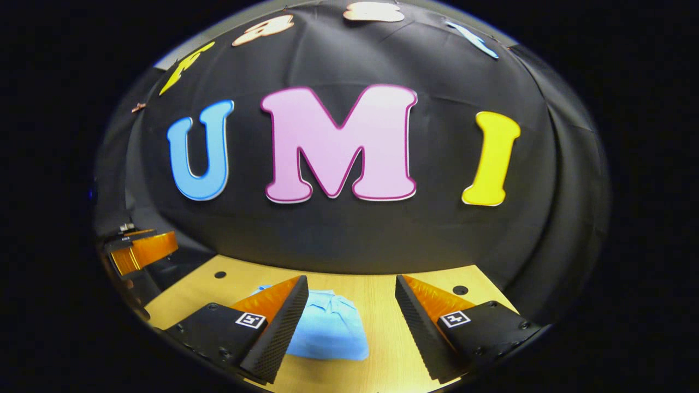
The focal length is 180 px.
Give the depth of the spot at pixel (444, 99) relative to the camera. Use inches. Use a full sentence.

The camera sees the spot at pixel (444, 99) at a depth of 13 in.

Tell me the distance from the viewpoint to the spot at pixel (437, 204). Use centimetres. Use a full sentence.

The camera sees the spot at pixel (437, 204) at a depth of 41 cm.

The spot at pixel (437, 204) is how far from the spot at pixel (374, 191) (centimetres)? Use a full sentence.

In the real scene, the spot at pixel (374, 191) and the spot at pixel (437, 204) are separated by 17 cm, point to point.

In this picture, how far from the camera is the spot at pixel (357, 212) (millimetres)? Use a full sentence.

Seen from the camera, the spot at pixel (357, 212) lies at a depth of 427 mm.

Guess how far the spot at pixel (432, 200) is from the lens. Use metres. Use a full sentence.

The range from the camera to the spot at pixel (432, 200) is 0.40 m.

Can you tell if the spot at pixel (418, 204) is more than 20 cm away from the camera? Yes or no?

yes

